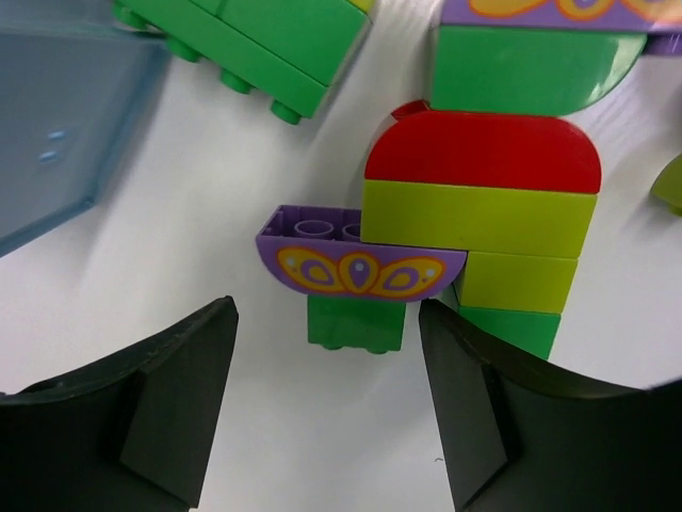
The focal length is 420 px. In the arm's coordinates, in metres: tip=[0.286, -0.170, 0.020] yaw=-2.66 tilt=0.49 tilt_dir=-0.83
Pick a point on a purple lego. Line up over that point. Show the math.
Purple lego: at (311, 248)
Spot straight below the gripper: (333, 286)
Offset right in the picture ≈ 0.002 m
Offset up in the picture ≈ 0.036 m
Picture right, in the arm's axes = (cos(yaw), sin(yaw)) = (cos(-2.66), sin(-2.66)) = (-0.886, -0.463)
Picture up, in the arm's axes = (-sin(yaw), cos(yaw)) = (0.463, -0.886)
Move = offset right · picture right + offset up · picture up = 0.002 · (-0.886, -0.463) + 0.036 · (0.463, -0.886) = (0.015, -0.033) m
New position = tip + move = (0.286, -0.170) + (0.015, -0.033) = (0.301, -0.203) m
Length of the move = √(0.015² + (-0.033)²) = 0.036 m
Lined up to begin with (within 0.02 m)? 0.036 ≥ 0.02, so no
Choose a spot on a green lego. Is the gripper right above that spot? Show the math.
Green lego: at (339, 320)
Spot straight below the gripper: (333, 286)
Offset right in the picture ≈ 0.009 m
Offset up in the picture ≈ 0.012 m, ignoring height (the point only appears below the landing spot because of the viewpoint)
Picture right, in the arm's axes = (cos(yaw), sin(yaw)) = (cos(-2.66), sin(-2.66)) = (-0.886, -0.463)
Picture up, in the arm's axes = (-sin(yaw), cos(yaw)) = (0.463, -0.886)
Move = offset right · picture right + offset up · picture up = 0.009 · (-0.886, -0.463) + 0.012 · (0.463, -0.886) = (-0.002, -0.015) m
New position = tip + move = (0.286, -0.170) + (-0.002, -0.015) = (0.284, -0.185) m
Length of the move = √((-0.002)² + (-0.015)²) = 0.015 m
Lined up (within 0.02 m)? 0.015 < 0.02, so yes
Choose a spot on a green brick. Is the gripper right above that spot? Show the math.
Green brick: at (498, 69)
Spot straight below the gripper: (333, 286)
Offset right in the picture ≈ 0.043 m
Offset up in the picture ≈ 0.078 m
Picture right, in the arm's axes = (cos(yaw), sin(yaw)) = (cos(-2.66), sin(-2.66)) = (-0.886, -0.463)
Picture up, in the arm's axes = (-sin(yaw), cos(yaw)) = (0.463, -0.886)
Move = offset right · picture right + offset up · picture up = 0.043 · (-0.886, -0.463) + 0.078 · (0.463, -0.886) = (-0.002, -0.089) m
New position = tip + move = (0.286, -0.170) + (-0.002, -0.089) = (0.284, -0.259) m
Length of the move = √((-0.002)² + (-0.089)²) = 0.089 m
Lined up (within 0.02 m)? 0.089 ≥ 0.02, so no
